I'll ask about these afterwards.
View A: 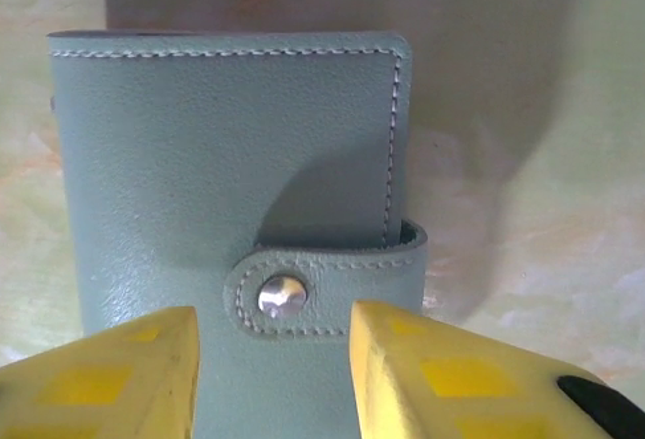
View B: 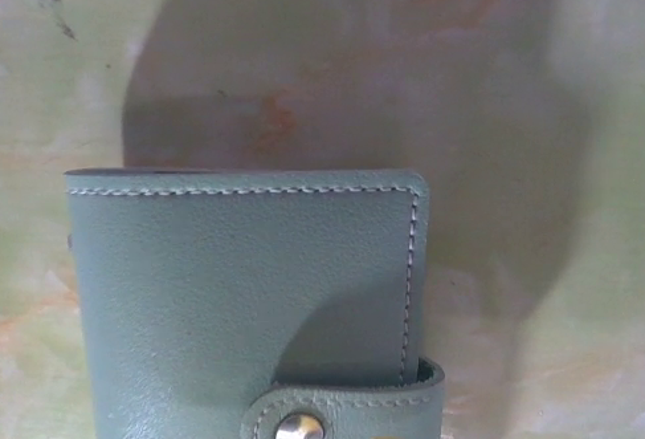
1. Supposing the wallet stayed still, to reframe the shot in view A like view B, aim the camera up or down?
Up.
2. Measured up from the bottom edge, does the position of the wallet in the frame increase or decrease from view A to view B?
Decrease.
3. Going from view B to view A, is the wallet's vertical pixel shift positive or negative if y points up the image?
Positive.
